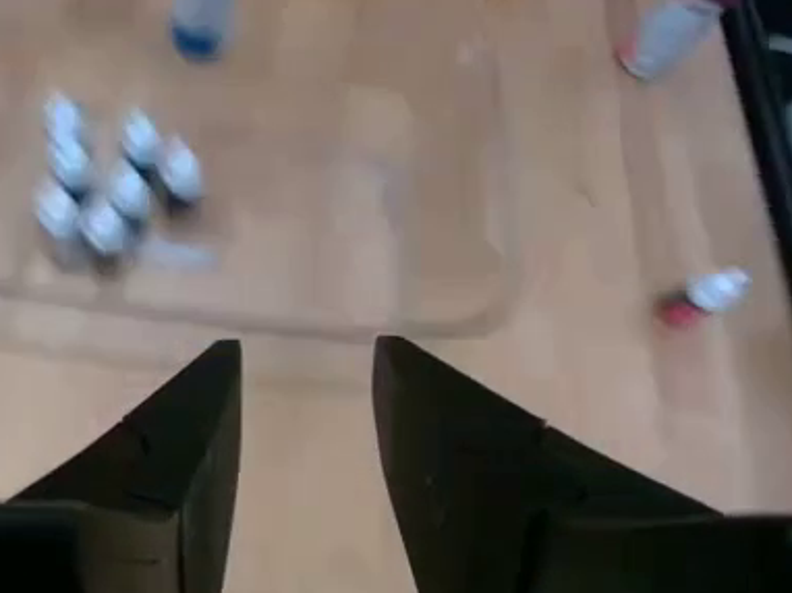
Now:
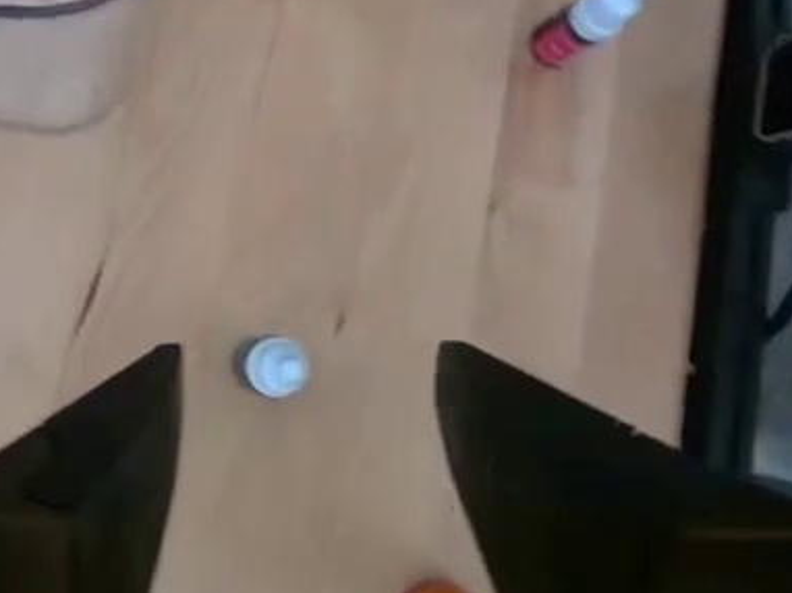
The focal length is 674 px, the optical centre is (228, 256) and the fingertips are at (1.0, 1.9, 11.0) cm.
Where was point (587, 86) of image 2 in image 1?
[710, 344]
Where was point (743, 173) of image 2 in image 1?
out of view
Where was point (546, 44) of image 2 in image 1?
[674, 315]
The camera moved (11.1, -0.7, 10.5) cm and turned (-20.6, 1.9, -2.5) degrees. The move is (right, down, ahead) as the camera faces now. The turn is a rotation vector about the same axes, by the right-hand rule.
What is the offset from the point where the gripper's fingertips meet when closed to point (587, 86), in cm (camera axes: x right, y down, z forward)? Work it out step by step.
In image 1: (710, 344)
Lens distortion: small
Without the rotation = (710, 344) rotated by (20.6, -1.9, 2.5) degrees = (684, 120)
Disparity in x = 684 - 587 = 97 px
Pixels from centre = 684 - 228 = 456 px
Depth = (focal length * move right - pixels from centre * move ahead) / disparity = (674 * 11.1 - 456 * 10.5) / 97 = (7481.4 - 4788) / 97 = 2693.4 / 97 = 27.8 cm
Right of the camera ~ 15.0 cm
Down from the camera ~ -7.1 cm
From the fingertips = (right, down, depth) - fingertips = (15.0, -7.1, 27.8) - (1.0, 1.9, 11.0) = (14.0, -9.0, 16.8) cm
Between the fingers? no
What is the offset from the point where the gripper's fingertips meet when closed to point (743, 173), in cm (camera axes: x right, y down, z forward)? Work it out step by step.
In image 1: out of view, so can't triangulate
Estimated depth ~ 26.3 cm
Right of the camera ~ 20.4 cm
Down from the camera ~ -3.3 cm
From the fingertips = (right, down, depth) - fingertips = (20.4, -3.3, 26.3) - (1.0, 1.9, 11.0) = (19.4, -5.2, 15.3) cm
Between the fingers? no
